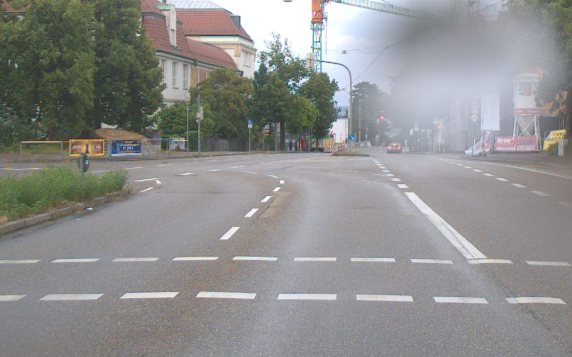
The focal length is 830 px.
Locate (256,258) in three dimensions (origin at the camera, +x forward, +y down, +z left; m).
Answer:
(9.83, 0.89, 0.33)

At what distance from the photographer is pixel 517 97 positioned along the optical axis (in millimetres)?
69437

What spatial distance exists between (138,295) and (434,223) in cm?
677

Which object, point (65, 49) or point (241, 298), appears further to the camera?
point (65, 49)

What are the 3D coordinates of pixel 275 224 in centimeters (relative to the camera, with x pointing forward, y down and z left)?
(1324, 69, 16)

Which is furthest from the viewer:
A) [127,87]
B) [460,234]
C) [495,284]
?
[127,87]

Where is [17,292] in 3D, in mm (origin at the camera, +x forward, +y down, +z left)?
(8130, 1012, 2504)

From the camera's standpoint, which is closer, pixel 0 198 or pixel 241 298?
pixel 241 298

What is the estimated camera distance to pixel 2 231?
1255 centimetres

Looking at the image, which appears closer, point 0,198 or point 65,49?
point 0,198

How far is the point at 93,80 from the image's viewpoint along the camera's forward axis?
5491 centimetres

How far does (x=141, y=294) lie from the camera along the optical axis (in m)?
7.72

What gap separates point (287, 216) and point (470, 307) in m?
7.52

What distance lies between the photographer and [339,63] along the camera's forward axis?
176ft

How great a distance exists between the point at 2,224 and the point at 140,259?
4.03 m

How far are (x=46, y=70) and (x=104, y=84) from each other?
991cm

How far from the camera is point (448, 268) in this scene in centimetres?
924

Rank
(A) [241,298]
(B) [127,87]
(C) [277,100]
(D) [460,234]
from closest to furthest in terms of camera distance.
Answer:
1. (A) [241,298]
2. (D) [460,234]
3. (B) [127,87]
4. (C) [277,100]

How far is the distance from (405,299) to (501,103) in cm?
7032

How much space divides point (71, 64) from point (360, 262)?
150ft

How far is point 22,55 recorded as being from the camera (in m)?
51.1

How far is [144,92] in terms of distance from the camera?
2374 inches

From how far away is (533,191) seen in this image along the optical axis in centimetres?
2070
